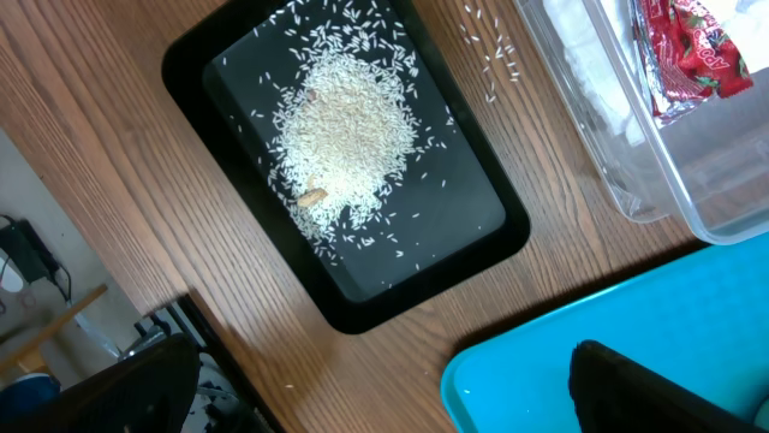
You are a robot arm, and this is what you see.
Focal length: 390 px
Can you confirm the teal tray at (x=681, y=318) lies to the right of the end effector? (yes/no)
Yes.
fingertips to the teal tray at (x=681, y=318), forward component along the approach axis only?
205 mm.
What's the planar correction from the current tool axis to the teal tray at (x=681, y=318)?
Right: 270 mm and down: 164 mm.
